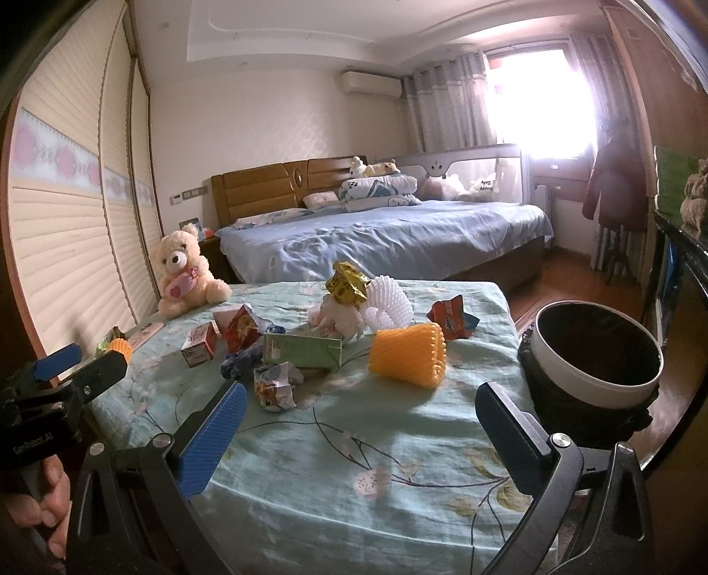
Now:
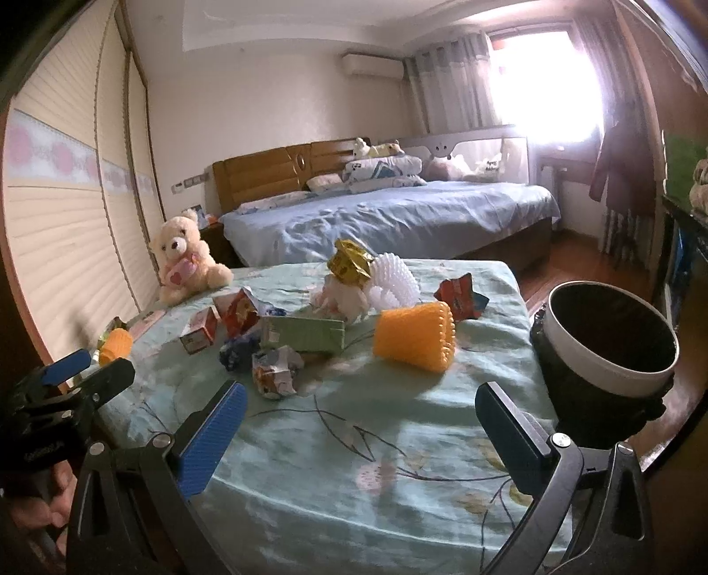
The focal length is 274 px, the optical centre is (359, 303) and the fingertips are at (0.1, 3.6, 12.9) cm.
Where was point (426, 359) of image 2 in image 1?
[419, 376]
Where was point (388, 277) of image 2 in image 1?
[384, 298]
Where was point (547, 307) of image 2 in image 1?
[534, 326]
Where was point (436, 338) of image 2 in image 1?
[428, 356]
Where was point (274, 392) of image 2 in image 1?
[275, 405]
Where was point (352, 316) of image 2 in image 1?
[348, 335]
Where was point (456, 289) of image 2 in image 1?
[448, 310]
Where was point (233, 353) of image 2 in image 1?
[235, 367]
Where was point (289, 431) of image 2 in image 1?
[289, 441]
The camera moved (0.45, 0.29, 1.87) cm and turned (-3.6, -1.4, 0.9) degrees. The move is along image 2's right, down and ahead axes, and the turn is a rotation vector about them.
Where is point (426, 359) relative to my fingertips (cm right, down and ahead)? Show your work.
Same point in image 1: (419, 376)
Lens distortion: small
With the camera's turn undone = (419, 376) rotated by (3.6, 1.4, -0.9) degrees = (426, 357)
Shift in y = 357 − 359 = -2 px, too small to triangulate
Depth by eye ≈ 25.0 cm
Right of the camera ≈ 6.4 cm
Down from the camera ≈ 5.3 cm
Offset = (right, down, depth) − fingertips = (6.4, 5.3, 25.0) − (0.1, 3.6, 12.9) = (6.3, 1.7, 12.1) cm
Would the fingertips close on that exact spot? no
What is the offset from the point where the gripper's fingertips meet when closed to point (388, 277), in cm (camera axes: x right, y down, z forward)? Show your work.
Same point in image 1: (384, 298)
Lens distortion: small
With the camera's turn undone = (384, 298) rotated by (3.6, 1.4, -0.9) degrees = (391, 280)
Shift in x = 391 − 388 = 3 px, too small to triangulate
Depth by eye ≈ 33.1 cm
Right of the camera = (x − centre x) × depth / focal length = (388 − 359) × 33.1 / 274 = 3.5 cm
Down from the camera = (y − centre y) × depth / focal length = (277 − 303) × 33.1 / 274 = -3.1 cm
Offset = (right, down, depth) − fingertips = (3.5, -3.1, 33.1) − (0.1, 3.6, 12.9) = (3.4, -6.7, 20.2) cm
Would the fingertips close on that exact spot? no
